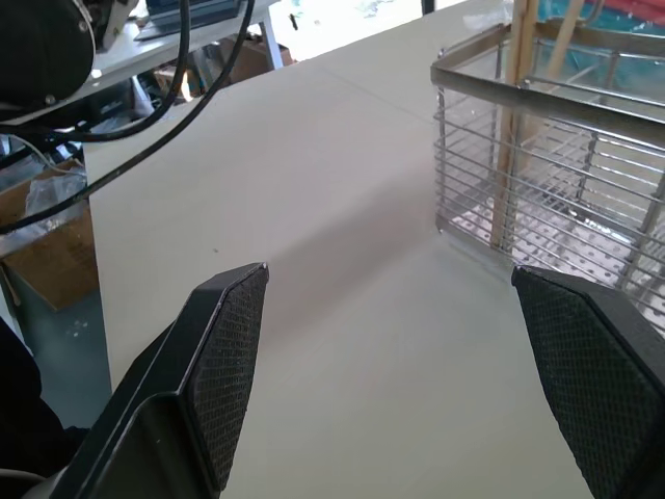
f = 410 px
In the real scene, the surface at 111,26 and the surface at 101,211 are separated by 272 mm, point to point.
In the real scene, the surface at 203,385 and the surface at 602,324 are separated by 66 mm, point to point.
In the real scene, the surface at 610,321 and the surface at 647,222 are separated by 164 mm, point to point.
Depth comparison of the surface at 538,294 and the surface at 101,211: the farther is the surface at 101,211.
Of the surface at 610,321 and the surface at 111,26, the one farther from the camera is the surface at 111,26.
Looking at the surface at 647,222 and the surface at 203,385, what sits nearer the lens is the surface at 203,385.
